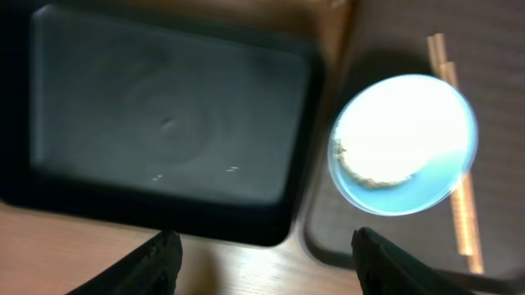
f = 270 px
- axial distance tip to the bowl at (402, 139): 0.162m.
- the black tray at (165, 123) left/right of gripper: Left.
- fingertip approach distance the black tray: 0.169m.
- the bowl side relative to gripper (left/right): Right.
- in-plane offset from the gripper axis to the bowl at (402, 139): Right: 0.133m, then down: 0.033m.
